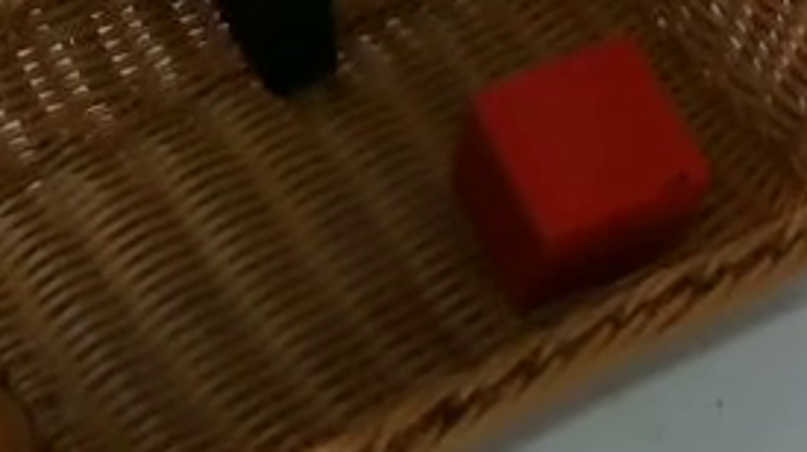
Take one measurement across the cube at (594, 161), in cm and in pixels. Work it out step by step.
Physical size ≈ 6.7 cm
Endpoints: (471, 223), (681, 118)
Size in the image = sqrt((681 - 471)^2 + (223 - 118)^2) = 235 px
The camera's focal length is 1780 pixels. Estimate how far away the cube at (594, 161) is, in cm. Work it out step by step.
Depth = focal length * physical size / size in the image = 1780 * 6.7 / 235 = 50.7 cm
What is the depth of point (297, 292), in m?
0.521
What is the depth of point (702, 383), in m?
0.521
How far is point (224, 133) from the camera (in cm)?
55.1
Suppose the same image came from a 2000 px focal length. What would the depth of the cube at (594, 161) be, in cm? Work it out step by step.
Depth = focal length * physical size / size in the image = 2000 * 6.7 / 235 = 57.0 cm
